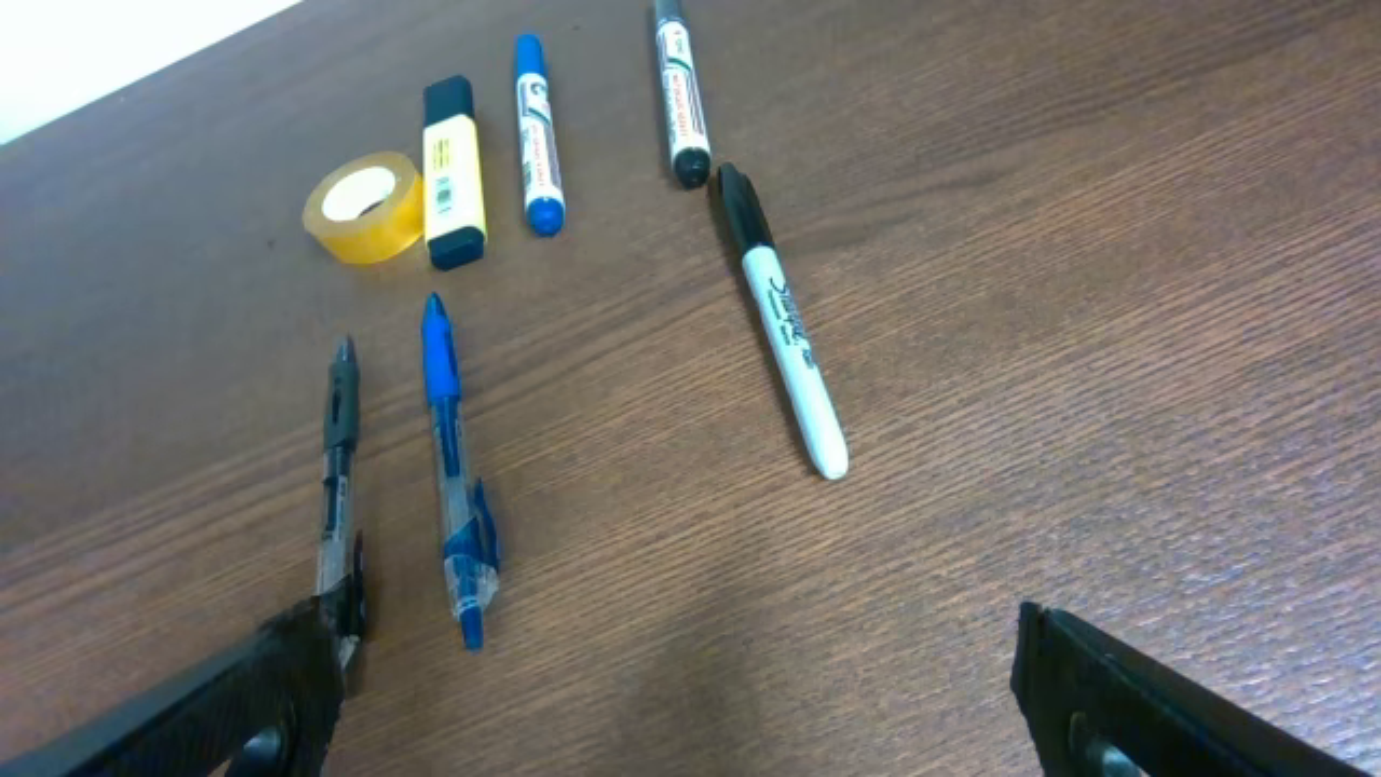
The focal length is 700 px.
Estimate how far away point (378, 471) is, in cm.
24.9
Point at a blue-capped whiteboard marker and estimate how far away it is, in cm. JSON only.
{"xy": [544, 201], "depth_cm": 28.4}
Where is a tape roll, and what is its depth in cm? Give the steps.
Pixel: (361, 214)
Opposite edges: (323, 244), (418, 173)
Span in the image = sqrt((418 - 323)^2 + (244 - 173)^2) = 119 px
True span: about 5.2 cm
Depth = focal length * true span / span in the image = 700 * 5.2 / 119 = 30.6 cm
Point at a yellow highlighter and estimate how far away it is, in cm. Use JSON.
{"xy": [454, 216], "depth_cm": 29.1}
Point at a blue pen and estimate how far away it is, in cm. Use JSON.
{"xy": [467, 525], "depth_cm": 21.8}
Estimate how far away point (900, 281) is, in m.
0.23
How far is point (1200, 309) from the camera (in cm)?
20.2
